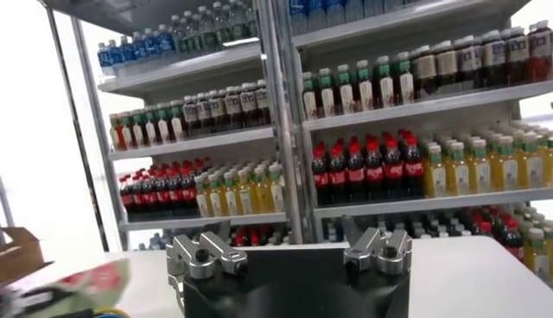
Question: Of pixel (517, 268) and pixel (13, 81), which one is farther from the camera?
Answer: Comparing pixel (13, 81) with pixel (517, 268), the object at greater depth is pixel (13, 81).

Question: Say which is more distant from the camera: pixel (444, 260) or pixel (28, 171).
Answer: Looking at pixel (444, 260) and pixel (28, 171), the one further back is pixel (28, 171).

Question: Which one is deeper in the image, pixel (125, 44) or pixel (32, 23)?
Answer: Of pixel (32, 23) and pixel (125, 44), the camera is farther from pixel (32, 23).

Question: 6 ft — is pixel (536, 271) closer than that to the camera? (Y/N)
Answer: Y.

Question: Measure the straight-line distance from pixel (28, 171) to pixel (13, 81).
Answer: Pixel (28, 171) and pixel (13, 81) sit about 2.5 ft from each other.

